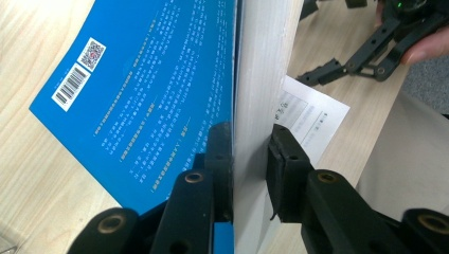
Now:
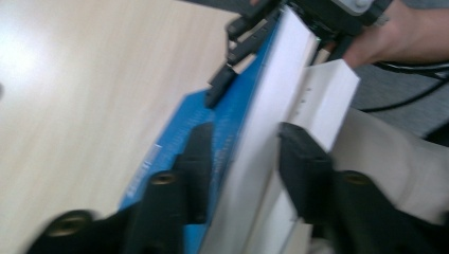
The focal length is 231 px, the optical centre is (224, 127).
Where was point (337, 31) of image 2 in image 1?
moved
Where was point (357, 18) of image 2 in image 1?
moved
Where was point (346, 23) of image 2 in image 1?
moved
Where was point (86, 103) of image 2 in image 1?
[85, 12]
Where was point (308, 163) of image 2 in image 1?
on the gripper
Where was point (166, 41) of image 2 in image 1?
out of view
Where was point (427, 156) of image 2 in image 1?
out of view
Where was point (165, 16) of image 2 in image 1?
out of view
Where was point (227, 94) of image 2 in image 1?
moved
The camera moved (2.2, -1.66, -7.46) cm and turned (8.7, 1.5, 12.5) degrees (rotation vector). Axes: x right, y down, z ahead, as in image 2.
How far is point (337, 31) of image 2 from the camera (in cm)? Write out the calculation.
In image 1: it moved, so can't triangulate
Depth by eye ≈ 17.7 cm
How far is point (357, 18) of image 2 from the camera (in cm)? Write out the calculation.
In image 1: it moved, so can't triangulate
Depth by eye ≈ 17.0 cm
